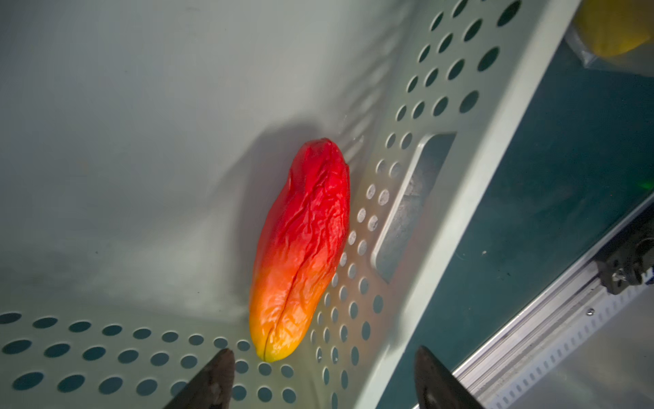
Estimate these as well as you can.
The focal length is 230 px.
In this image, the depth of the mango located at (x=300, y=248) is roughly 12.1 cm.
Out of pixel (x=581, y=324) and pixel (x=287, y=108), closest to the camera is pixel (x=287, y=108).
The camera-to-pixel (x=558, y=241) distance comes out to 23.7 cm.
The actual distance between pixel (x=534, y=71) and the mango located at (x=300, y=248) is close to 11.2 cm.
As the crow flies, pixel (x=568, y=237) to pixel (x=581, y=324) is 14.6 cm.
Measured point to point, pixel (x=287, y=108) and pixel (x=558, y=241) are 29.6 cm apart.
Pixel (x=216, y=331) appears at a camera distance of 16.5 cm.
